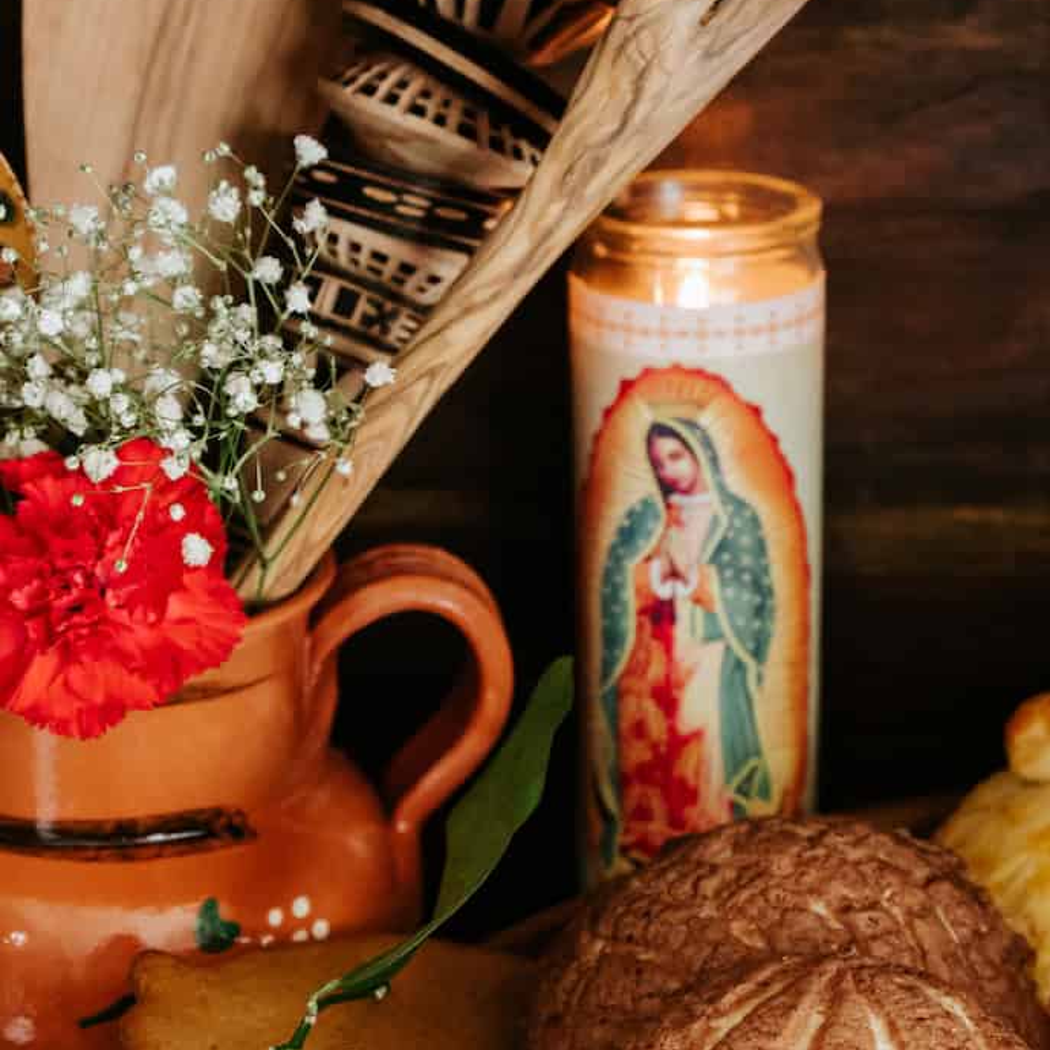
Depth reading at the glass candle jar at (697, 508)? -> 0.869m.
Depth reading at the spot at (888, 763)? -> 0.998m.
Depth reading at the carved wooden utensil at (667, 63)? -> 0.777m.
